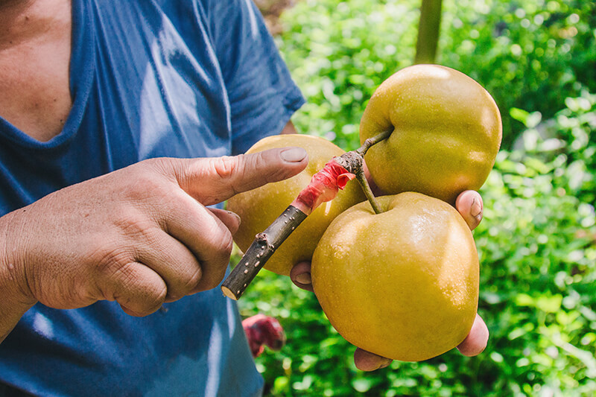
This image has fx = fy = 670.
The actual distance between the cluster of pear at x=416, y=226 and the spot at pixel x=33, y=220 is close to 206 mm.
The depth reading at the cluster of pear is 384 mm.
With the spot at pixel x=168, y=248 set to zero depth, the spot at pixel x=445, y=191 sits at 91 mm.
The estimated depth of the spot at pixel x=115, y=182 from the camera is 343 mm.
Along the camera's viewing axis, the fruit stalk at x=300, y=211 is 354 mm out.
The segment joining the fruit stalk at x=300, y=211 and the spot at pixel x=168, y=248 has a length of 71 mm.
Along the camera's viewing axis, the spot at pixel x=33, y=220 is 338 mm out.
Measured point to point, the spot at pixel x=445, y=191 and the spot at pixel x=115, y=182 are 210 mm apart.
